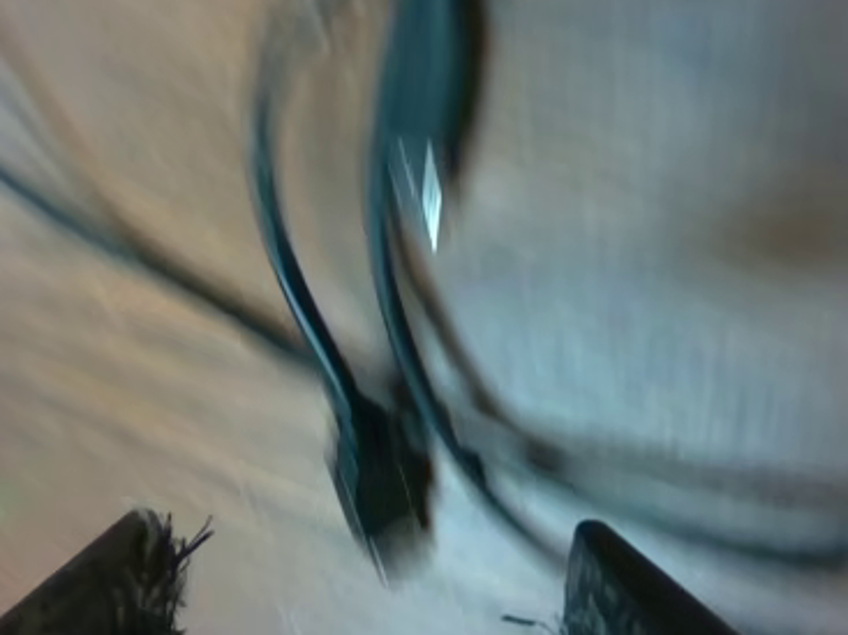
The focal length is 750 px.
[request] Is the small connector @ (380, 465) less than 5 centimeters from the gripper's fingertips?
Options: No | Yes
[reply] No
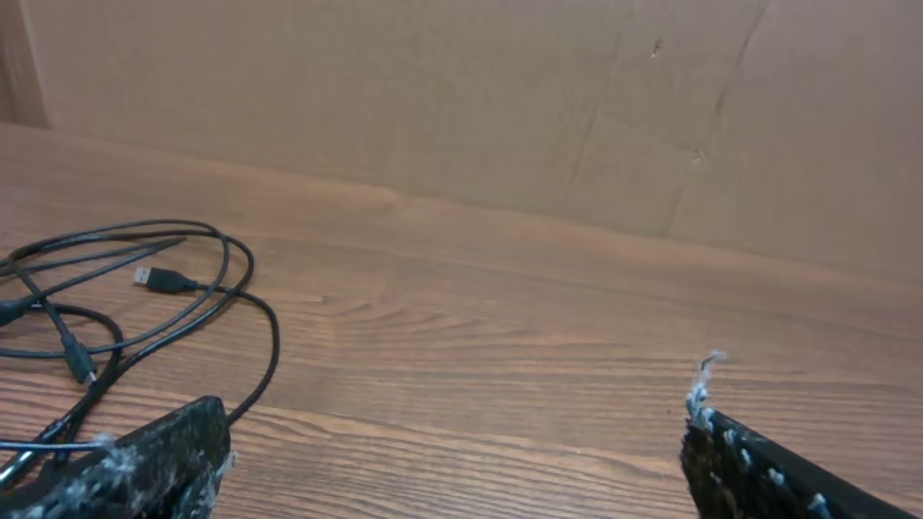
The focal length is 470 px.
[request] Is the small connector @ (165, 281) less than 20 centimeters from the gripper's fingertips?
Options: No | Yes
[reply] No
